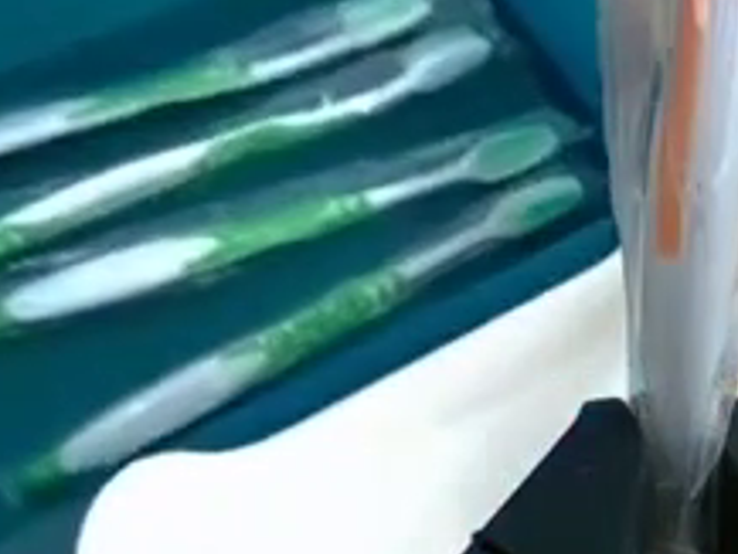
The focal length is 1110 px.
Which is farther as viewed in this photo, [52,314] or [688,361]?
[52,314]

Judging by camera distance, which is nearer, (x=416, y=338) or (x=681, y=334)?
(x=681, y=334)

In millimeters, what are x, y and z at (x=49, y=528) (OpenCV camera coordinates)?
(-71, 58, 274)

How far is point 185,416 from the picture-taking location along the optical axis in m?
0.335

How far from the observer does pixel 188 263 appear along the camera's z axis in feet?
1.165

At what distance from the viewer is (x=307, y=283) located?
355mm

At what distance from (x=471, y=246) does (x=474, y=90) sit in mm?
62

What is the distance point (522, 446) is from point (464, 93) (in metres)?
0.127

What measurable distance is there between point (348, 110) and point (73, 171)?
0.089 metres

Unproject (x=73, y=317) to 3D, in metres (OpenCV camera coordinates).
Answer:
(-0.085, 0.012, 0.354)

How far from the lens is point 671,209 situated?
0.309 feet

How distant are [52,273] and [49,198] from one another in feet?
0.083

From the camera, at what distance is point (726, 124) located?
0.090 metres

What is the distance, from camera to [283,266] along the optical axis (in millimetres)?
359

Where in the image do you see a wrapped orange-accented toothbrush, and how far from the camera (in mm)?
(705, 76), 89 mm

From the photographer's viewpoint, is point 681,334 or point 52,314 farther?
point 52,314

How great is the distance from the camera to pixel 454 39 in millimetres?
389

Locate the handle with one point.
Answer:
(671, 433)

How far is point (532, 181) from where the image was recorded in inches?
14.25
